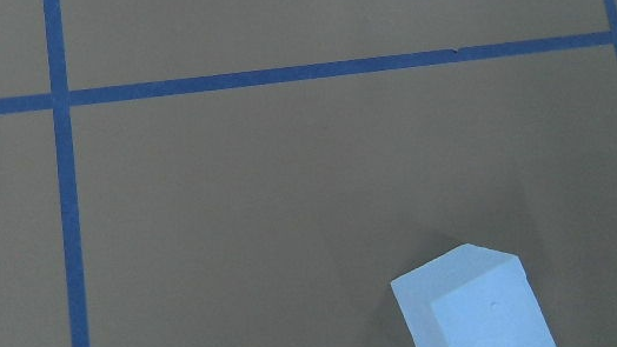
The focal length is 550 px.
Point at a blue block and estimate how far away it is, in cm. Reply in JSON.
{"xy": [469, 305], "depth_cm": 30.9}
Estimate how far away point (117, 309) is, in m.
0.336
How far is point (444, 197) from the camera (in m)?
0.383
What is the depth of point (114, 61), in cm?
35.9
